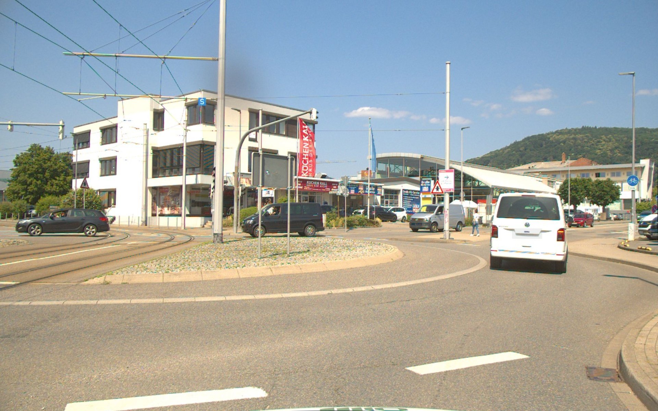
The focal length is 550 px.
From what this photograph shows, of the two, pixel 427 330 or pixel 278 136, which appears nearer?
pixel 427 330

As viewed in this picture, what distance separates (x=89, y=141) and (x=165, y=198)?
20.2 m

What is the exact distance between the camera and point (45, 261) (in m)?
15.5

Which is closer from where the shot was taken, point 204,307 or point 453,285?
point 204,307

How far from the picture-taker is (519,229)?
1390cm

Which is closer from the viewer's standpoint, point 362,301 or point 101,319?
point 101,319

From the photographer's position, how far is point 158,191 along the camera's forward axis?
53245 millimetres

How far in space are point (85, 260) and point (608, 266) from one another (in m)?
15.2

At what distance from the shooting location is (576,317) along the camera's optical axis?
8.00 metres

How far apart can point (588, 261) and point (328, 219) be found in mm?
24232

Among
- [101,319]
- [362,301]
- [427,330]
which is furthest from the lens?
[362,301]

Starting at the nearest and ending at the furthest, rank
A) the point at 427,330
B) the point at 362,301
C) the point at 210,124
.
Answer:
the point at 427,330
the point at 362,301
the point at 210,124

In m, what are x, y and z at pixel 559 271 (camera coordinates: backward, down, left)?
(-14.06, 1.69, -5.71)

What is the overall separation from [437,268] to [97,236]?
75.5 ft

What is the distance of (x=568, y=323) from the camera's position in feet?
24.9

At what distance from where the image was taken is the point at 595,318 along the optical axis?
26.0 feet

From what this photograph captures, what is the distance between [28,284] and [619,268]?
47.9 feet

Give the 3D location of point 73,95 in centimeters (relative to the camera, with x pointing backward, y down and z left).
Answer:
(-2210, -408, 1041)

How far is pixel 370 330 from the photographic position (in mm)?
6983

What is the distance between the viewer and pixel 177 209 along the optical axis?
50981 mm

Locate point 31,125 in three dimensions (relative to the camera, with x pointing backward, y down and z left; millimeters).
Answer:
(-34703, -4580, 19019)

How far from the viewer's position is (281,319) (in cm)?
759

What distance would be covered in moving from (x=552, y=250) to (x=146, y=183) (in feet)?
149
